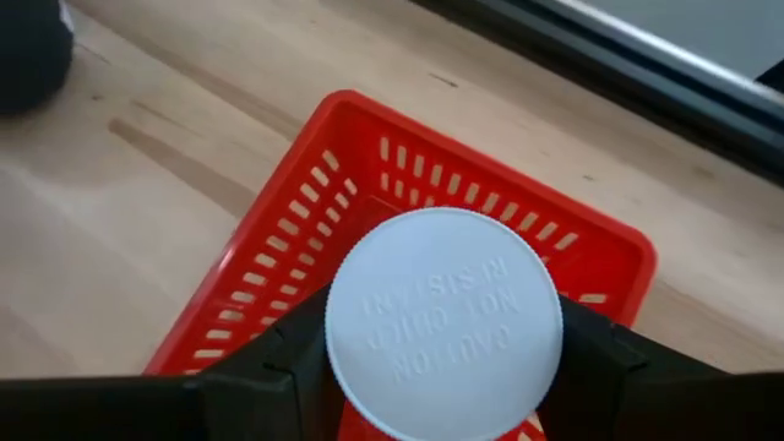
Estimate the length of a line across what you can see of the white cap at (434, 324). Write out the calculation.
Real span ≈ 4.5 cm
Opposite edges: (326, 324), (561, 324)
Span in the image = 561 - 326 = 235 px
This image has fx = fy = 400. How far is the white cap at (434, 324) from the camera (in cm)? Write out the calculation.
Depth = focal length · real span / span in the image = 400 · 4.5 / 235 = 7.7 cm
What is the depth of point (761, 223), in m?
0.168
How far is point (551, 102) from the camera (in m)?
0.186
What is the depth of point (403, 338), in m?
0.072
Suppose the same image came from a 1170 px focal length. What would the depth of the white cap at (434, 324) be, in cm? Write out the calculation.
Depth = focal length · real span / span in the image = 1170 · 4.5 / 235 = 22.4 cm
